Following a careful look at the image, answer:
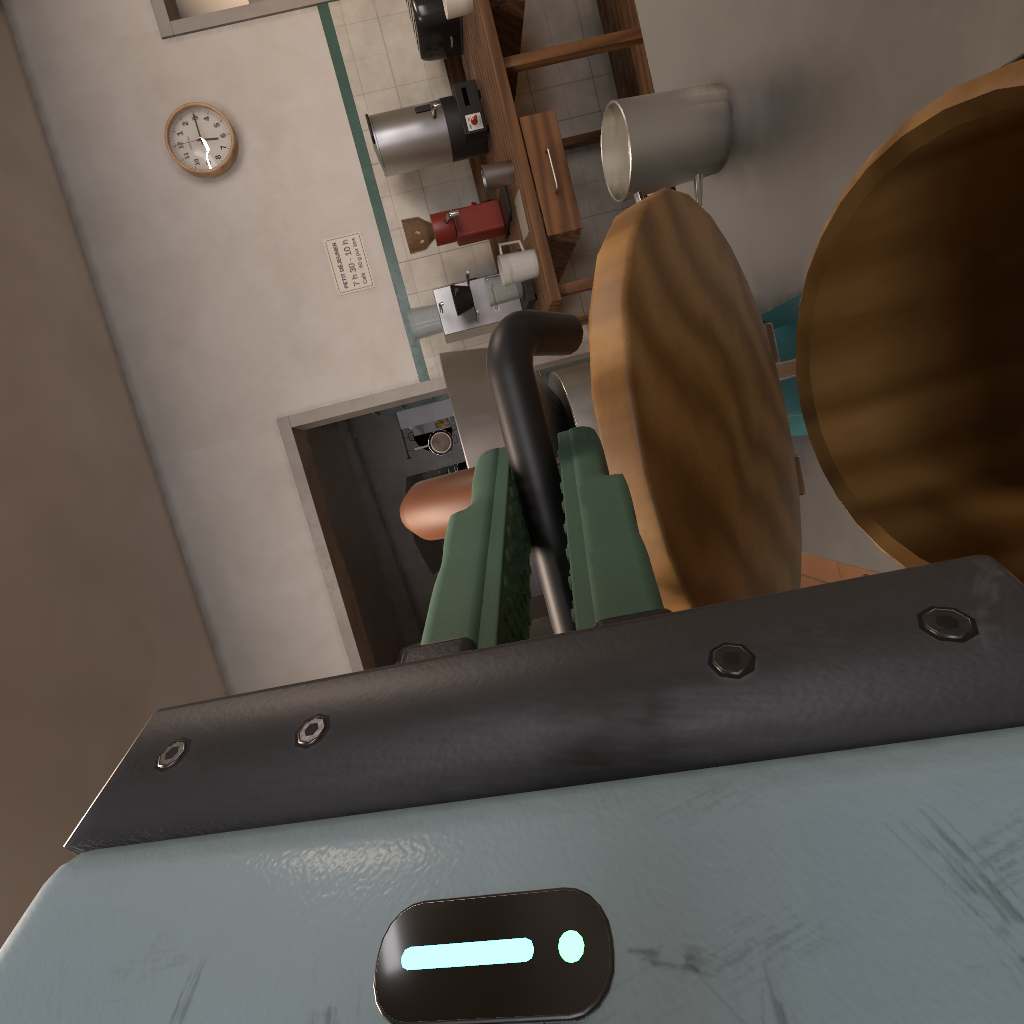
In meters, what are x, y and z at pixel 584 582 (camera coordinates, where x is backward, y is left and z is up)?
(-0.093, -0.013, -0.012)

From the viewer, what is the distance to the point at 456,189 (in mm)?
2474

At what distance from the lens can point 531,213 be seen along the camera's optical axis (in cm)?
187.7

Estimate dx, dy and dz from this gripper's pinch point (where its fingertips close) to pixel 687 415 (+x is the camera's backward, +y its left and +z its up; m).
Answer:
(-0.033, -0.052, 0.021)

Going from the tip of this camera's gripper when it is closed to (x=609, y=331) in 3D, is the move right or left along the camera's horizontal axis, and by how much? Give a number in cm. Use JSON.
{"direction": "right", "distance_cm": 2.1}

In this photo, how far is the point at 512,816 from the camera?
49mm

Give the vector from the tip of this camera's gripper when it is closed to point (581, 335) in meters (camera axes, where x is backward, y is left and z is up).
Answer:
(-0.003, -0.011, 0.039)

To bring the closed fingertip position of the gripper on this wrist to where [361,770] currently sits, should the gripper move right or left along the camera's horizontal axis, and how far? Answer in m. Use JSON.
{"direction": "left", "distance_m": 0.026}

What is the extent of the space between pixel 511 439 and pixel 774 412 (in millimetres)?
210

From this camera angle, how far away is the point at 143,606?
2.164 m

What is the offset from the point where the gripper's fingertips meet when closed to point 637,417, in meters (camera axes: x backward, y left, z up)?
(-0.003, -0.028, 0.015)

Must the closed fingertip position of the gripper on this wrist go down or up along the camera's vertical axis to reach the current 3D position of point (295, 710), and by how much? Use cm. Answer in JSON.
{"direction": "down", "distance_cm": 3.9}

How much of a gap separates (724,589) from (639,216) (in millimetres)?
132

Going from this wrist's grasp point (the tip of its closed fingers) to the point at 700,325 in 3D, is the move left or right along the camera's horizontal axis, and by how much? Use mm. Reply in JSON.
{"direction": "right", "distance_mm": 65}

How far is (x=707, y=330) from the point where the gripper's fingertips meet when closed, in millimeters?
113

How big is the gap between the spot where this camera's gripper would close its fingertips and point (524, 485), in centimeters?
2.0

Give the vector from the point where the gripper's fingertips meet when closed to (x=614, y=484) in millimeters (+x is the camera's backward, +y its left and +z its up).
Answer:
(38, -13, -7)

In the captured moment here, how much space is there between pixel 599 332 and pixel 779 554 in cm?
15.4

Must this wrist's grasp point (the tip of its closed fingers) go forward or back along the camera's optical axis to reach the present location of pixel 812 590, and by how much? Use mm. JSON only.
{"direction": "back", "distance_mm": 91}

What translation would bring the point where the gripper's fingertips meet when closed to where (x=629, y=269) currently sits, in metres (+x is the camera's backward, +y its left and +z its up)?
(-0.013, -0.028, 0.063)
